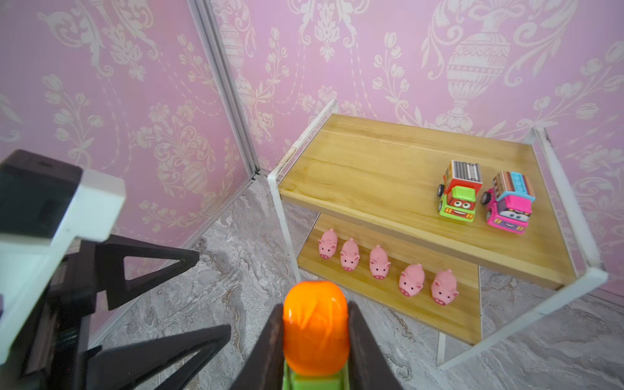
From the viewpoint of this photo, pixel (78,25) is 14.9 inches away.
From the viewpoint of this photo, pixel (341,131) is 13.9 inches away.
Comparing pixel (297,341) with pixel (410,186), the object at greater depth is pixel (410,186).
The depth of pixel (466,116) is 16.4 inches.
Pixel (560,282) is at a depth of 7.0 inches.
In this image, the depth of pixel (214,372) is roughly 16.9 inches.
